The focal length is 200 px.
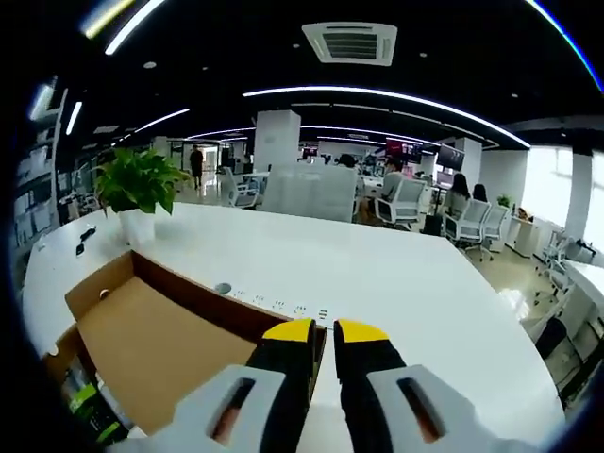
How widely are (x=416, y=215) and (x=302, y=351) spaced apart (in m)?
2.726

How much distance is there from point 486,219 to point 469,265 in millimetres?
2424

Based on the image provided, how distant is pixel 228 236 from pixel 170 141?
5.552 m

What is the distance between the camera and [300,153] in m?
5.023

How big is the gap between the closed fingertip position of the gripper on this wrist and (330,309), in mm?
239

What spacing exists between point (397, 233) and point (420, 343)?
0.575 metres

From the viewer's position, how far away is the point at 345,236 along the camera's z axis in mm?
713

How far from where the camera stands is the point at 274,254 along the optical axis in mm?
539

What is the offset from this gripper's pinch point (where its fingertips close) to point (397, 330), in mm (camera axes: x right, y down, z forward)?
(128, 121, 167)

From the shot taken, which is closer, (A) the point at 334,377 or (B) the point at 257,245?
(A) the point at 334,377

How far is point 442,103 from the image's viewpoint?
270.7cm

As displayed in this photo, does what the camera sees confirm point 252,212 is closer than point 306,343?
No

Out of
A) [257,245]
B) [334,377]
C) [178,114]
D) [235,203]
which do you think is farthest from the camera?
[178,114]

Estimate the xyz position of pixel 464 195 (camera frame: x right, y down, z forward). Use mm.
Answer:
(2000, -463, 2142)

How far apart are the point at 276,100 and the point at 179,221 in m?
4.597

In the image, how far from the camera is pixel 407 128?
4.659 metres

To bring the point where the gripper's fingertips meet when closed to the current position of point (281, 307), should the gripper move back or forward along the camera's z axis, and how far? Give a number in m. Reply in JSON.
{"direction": "forward", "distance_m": 0.215}

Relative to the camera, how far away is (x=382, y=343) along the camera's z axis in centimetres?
7.6

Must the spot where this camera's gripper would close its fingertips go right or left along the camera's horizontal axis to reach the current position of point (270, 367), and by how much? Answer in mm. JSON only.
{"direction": "left", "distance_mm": 30}

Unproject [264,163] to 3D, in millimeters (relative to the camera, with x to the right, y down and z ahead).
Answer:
(-1429, -1775, 5004)

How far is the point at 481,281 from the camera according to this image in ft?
1.413

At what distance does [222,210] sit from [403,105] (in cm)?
456.3

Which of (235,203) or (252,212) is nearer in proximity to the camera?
(252,212)

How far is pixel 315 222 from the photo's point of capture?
2.739 feet

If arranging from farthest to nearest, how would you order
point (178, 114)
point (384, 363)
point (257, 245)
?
1. point (178, 114)
2. point (257, 245)
3. point (384, 363)

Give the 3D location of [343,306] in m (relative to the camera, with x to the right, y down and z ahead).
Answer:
(0.050, 0.146, 0.359)

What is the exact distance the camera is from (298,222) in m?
0.818
